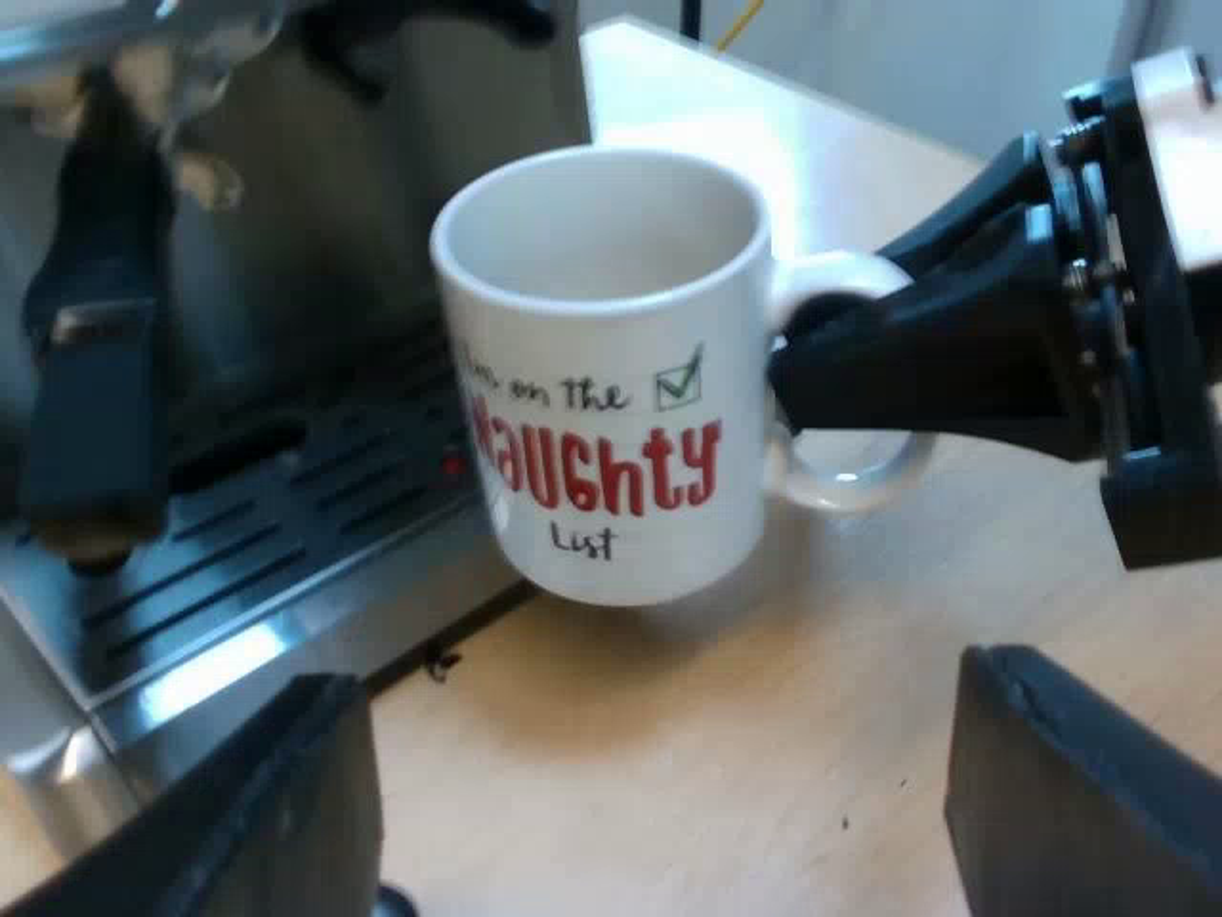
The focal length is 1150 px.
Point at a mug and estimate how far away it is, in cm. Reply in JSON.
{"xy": [602, 384], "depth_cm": 26.2}
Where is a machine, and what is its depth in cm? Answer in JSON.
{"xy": [382, 190], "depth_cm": 43.9}
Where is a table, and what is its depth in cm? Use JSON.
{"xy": [860, 631], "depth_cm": 42.5}
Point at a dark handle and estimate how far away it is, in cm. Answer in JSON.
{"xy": [86, 384], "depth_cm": 20.7}
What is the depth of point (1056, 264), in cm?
23.4
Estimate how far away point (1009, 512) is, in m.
0.475
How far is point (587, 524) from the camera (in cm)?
29.8
